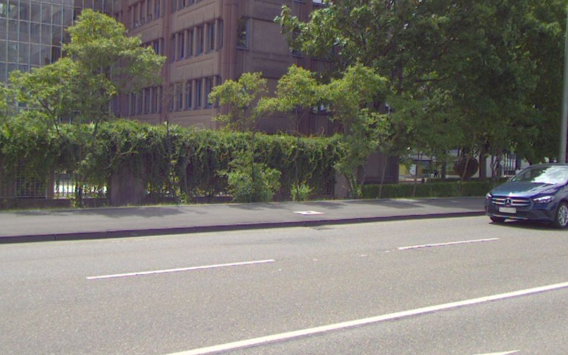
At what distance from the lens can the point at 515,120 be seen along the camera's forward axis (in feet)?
103

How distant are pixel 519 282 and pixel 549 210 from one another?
28.7ft

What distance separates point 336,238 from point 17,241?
583 cm

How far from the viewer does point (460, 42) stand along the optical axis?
23359 mm

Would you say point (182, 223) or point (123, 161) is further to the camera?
point (123, 161)

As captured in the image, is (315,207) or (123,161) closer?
(315,207)

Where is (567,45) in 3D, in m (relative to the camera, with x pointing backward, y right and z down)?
(-31.64, 13.89, -6.36)

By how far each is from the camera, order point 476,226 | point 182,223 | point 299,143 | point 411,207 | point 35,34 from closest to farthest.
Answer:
1. point 182,223
2. point 476,226
3. point 411,207
4. point 299,143
5. point 35,34

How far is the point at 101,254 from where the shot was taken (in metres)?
8.58

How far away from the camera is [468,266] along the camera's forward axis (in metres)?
8.92

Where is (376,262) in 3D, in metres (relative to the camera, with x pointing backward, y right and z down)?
(-8.98, 1.32, 1.19)

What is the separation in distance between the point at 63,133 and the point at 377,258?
10489 millimetres

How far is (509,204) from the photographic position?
53.8 feet

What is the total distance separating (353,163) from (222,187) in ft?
24.4

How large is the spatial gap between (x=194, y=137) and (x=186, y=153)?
2493mm

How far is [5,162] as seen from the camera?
587 inches

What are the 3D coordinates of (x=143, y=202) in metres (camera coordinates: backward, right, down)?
(-14.84, -3.63, 0.61)

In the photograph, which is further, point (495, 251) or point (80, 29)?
point (80, 29)

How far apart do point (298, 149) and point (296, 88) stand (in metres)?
3.29

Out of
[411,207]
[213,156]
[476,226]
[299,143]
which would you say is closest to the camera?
[476,226]

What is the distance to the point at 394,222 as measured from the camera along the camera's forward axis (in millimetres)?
14697

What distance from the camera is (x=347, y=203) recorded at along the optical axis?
56.6 feet

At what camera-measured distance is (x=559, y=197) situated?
15750 mm
